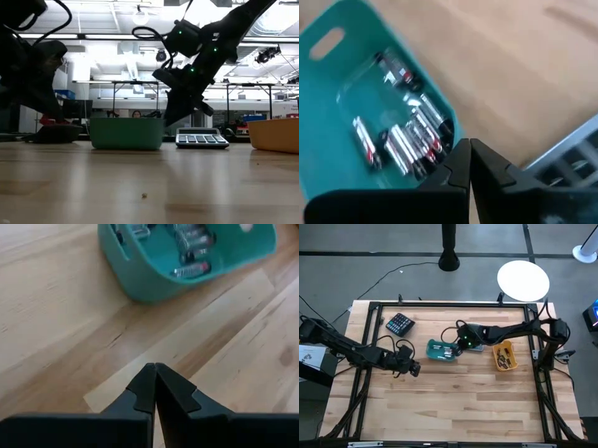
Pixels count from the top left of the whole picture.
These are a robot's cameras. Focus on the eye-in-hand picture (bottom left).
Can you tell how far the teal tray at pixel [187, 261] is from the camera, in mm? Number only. 218
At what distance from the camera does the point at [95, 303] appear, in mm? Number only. 166
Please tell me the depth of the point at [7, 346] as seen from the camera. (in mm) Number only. 130
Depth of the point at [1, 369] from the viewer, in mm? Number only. 125
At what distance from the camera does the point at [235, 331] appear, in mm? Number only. 231
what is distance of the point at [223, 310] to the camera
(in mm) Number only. 231
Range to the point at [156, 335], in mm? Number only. 185
